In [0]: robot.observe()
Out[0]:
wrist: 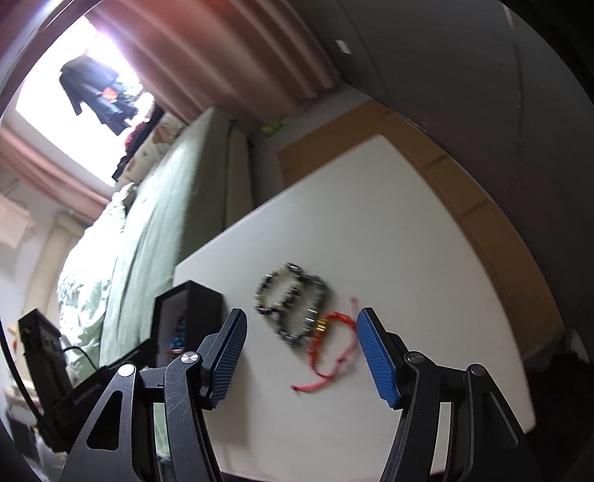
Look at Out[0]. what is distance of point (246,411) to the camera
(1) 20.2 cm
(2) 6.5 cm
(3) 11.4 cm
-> 1
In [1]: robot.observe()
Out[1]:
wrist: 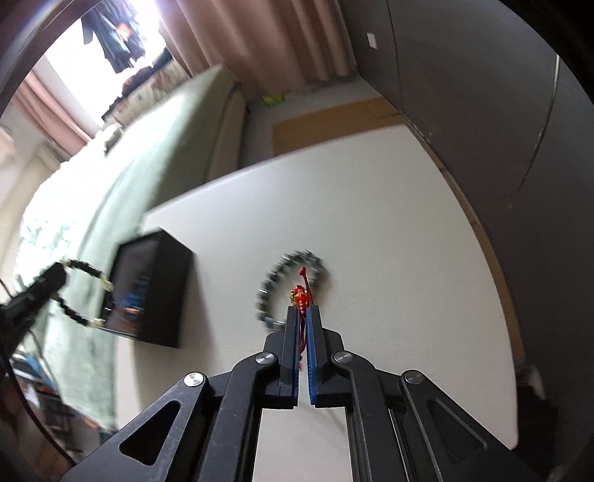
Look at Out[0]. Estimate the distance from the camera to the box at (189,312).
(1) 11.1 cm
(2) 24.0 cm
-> 2
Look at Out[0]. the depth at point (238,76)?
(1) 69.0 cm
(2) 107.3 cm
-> 2
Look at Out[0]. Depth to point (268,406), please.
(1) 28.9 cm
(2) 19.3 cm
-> 2
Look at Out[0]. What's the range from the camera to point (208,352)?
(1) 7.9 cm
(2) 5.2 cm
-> 1
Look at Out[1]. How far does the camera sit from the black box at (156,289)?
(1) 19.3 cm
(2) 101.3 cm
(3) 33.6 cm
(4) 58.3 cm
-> 1
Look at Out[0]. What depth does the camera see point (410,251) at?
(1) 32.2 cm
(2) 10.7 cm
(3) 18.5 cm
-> 3
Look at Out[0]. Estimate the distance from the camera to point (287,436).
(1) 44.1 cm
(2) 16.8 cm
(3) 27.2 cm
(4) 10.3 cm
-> 2
